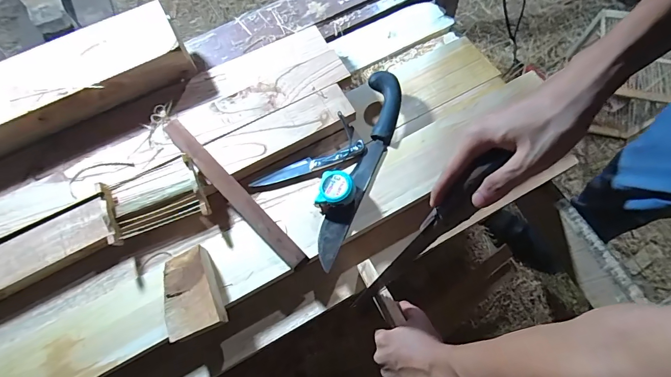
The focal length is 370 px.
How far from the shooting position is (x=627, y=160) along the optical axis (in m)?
0.648

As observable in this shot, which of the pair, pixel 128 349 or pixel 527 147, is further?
pixel 128 349

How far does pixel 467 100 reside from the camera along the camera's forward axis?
0.693 m

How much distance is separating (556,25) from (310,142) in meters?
1.314

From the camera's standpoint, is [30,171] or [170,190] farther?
[30,171]

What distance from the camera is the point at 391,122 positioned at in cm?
63.3

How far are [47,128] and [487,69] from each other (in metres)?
0.803

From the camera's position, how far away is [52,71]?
23.53 inches

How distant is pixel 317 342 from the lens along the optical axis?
2.852 feet

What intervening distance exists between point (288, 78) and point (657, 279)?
116.0cm

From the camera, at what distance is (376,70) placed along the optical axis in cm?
75.8

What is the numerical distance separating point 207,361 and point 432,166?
472 mm

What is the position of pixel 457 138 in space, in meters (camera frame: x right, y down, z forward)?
(0.208, -0.085, 0.632)

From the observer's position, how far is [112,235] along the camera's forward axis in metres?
0.553

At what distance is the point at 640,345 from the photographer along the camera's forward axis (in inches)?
8.72

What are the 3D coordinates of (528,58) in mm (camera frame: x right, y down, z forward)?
(719, -484, 1382)

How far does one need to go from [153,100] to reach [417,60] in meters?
0.522

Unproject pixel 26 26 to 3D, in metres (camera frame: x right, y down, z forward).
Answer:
(-1.397, -0.733, 1.680)

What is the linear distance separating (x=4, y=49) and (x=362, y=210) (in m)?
1.860

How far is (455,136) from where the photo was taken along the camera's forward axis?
63.5 centimetres

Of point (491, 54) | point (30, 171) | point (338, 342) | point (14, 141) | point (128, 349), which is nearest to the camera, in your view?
point (128, 349)

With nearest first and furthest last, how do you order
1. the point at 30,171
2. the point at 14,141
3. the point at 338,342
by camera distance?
the point at 14,141 < the point at 30,171 < the point at 338,342

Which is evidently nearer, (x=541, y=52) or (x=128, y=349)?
(x=128, y=349)
